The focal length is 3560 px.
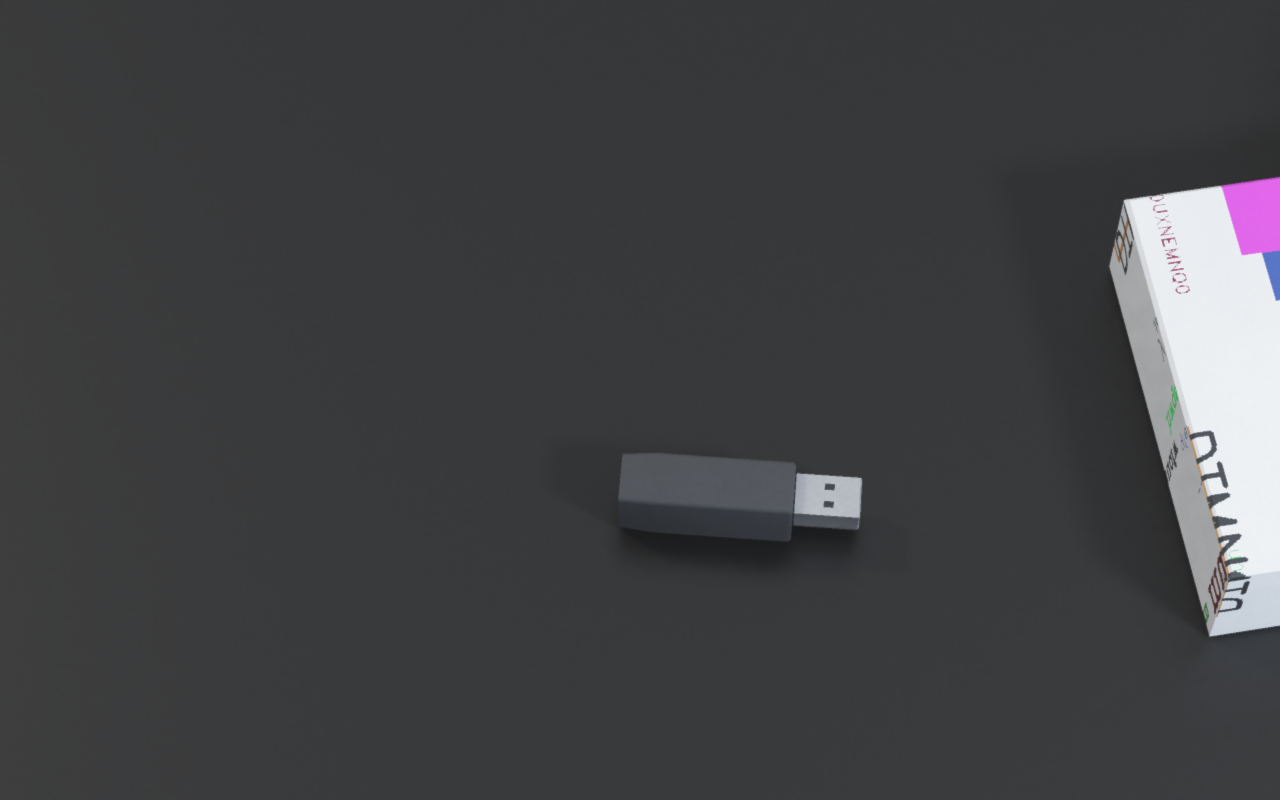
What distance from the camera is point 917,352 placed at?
662mm

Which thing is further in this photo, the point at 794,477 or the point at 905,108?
the point at 905,108

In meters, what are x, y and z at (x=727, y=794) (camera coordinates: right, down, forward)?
(0.015, 0.069, 0.620)

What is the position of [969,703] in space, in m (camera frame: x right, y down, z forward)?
(0.058, 0.054, 0.628)

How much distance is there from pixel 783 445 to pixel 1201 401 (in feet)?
0.253

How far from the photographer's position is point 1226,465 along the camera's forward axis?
2.042 ft

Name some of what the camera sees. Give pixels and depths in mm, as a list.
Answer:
- plug (731, 497): 634 mm

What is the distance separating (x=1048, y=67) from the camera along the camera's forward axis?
2.273 ft

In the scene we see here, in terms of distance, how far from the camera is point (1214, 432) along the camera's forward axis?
24.62 inches

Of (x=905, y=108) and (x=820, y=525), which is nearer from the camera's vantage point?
(x=820, y=525)

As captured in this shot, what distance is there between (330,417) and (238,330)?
2.6 centimetres

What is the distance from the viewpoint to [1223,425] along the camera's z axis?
2.054 ft

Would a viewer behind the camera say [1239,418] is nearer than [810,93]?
Yes

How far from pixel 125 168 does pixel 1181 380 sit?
0.674ft

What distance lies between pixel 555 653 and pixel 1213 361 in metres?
0.128

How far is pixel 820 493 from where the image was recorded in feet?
2.090

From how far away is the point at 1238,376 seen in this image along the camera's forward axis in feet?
2.070

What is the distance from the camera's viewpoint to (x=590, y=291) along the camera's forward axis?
669mm
